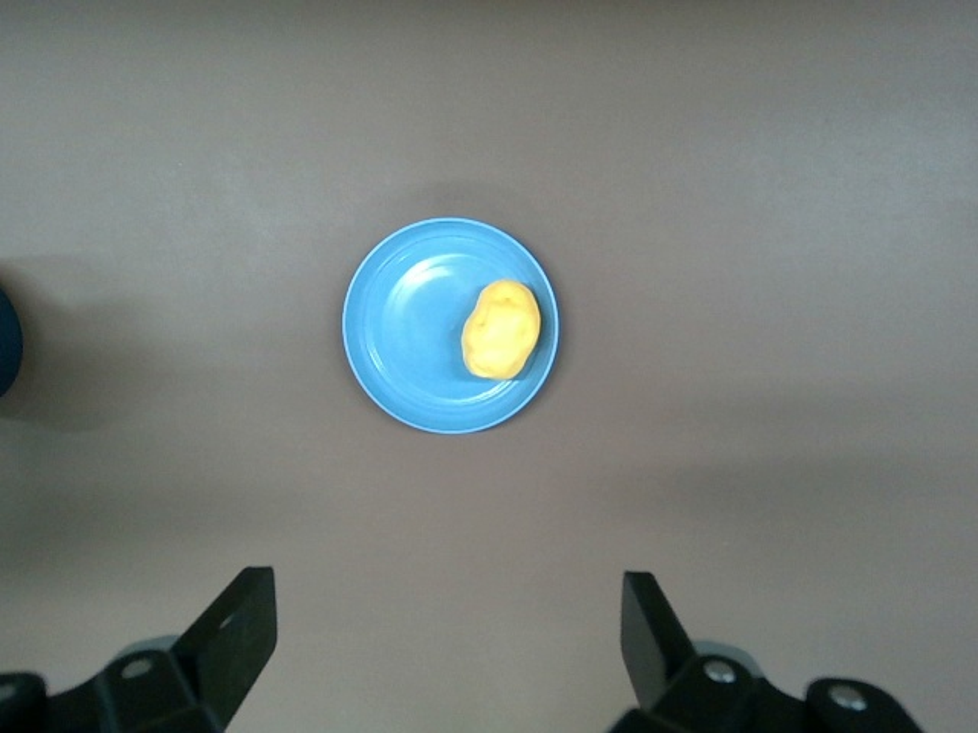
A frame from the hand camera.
The potato measures 0.06 meters across.
Based on the photo, the length of the potato is estimated at 0.09 meters.
